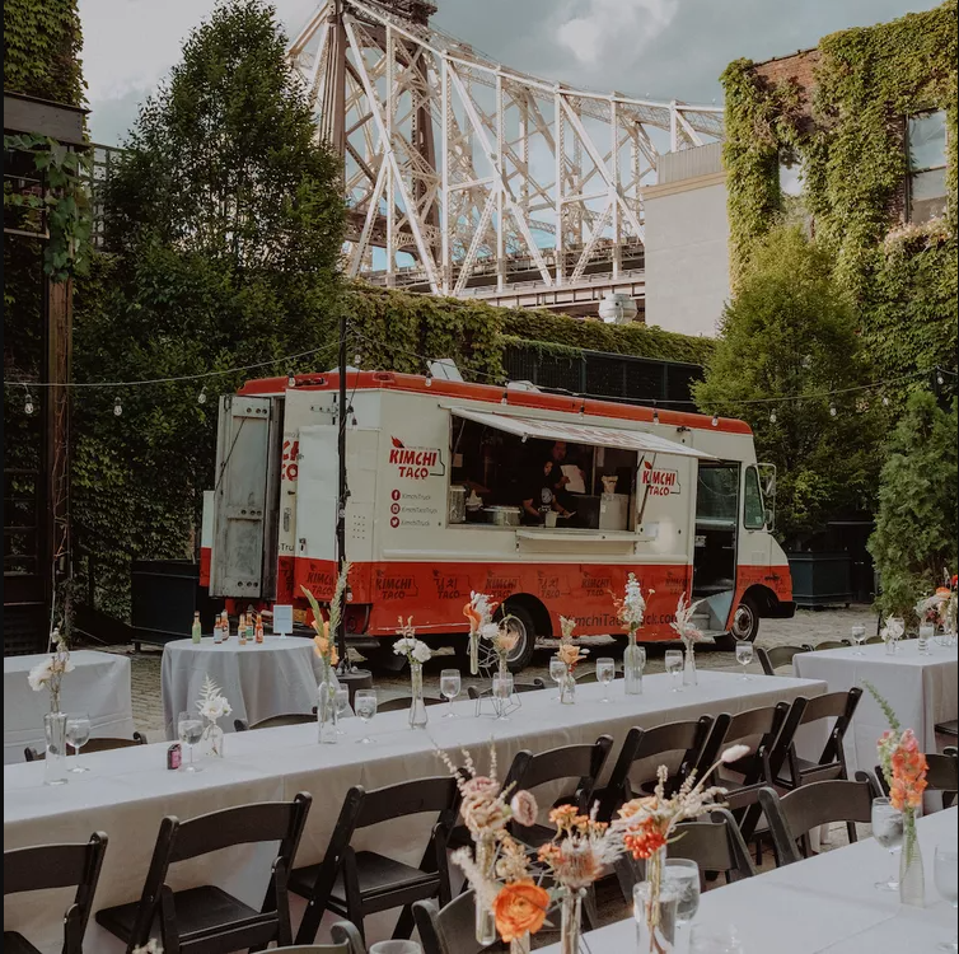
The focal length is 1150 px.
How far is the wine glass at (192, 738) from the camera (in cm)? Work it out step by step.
Endpoints: (190, 713), (190, 771)
True size ≈ 19.8 cm
Size in pixels = 771 - 713 = 58 px
Depth = focal length * true size / size in pixels = 1150 * 19.8 / 58 = 392.6 cm
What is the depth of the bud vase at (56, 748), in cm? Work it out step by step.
Endpoints: (55, 711), (56, 784)
True size ≈ 23.8 cm
Size in pixels = sqrt((56 - 55)^2 + (784 - 711)^2) = 73 px
Depth = focal length * true size / size in pixels = 1150 * 23.8 / 73 = 374.9 cm
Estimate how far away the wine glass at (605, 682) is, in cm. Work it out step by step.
Endpoints: (605, 657), (605, 702)
True size ≈ 21.8 cm
Size in pixels = 702 - 657 = 45 px
Depth = focal length * true size / size in pixels = 1150 * 21.8 / 45 = 557.1 cm
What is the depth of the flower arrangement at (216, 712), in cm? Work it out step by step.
Endpoints: (218, 686), (205, 752)
True size ≈ 24.2 cm
Size in pixels = sqrt((218 - 205)^2 + (752 - 686)^2) = 67 px
Depth = focal length * true size / size in pixels = 1150 * 24.2 / 67 = 415.4 cm
